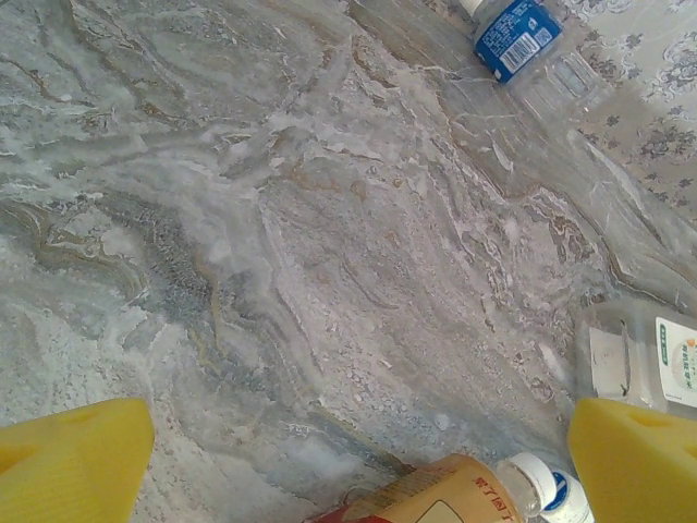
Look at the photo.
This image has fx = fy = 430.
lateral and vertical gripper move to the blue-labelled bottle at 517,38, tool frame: 0.136 meters right / 0.088 meters up
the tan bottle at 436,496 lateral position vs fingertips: 0.038 meters right
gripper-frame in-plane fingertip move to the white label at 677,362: 0.237 meters right / 0.130 meters down
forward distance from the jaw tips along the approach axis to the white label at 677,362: 0.184 meters
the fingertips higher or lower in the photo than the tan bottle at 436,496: higher
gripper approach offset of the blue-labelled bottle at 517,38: 0.346 meters
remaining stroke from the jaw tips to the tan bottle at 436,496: 0.069 meters
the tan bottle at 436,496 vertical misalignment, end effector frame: 0.120 meters down
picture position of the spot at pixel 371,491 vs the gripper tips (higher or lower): lower
